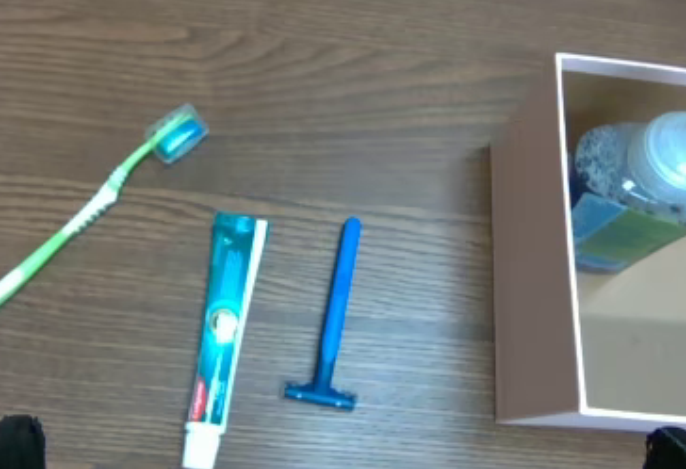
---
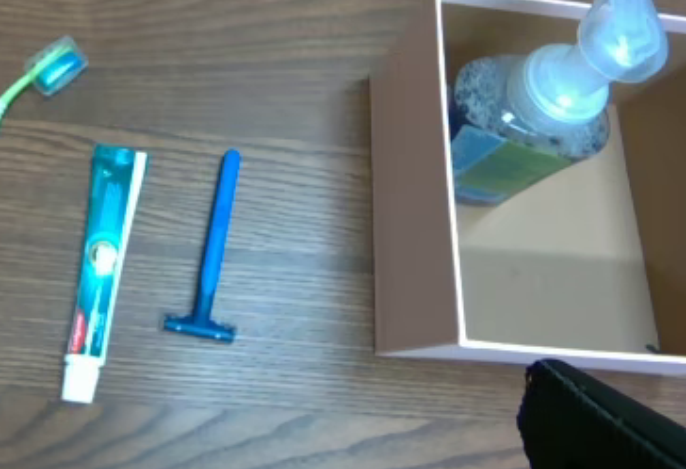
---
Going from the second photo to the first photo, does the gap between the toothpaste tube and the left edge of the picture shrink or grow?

Grow.

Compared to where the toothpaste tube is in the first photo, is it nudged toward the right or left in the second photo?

Left.

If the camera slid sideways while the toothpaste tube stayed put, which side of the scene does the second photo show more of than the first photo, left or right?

Right.

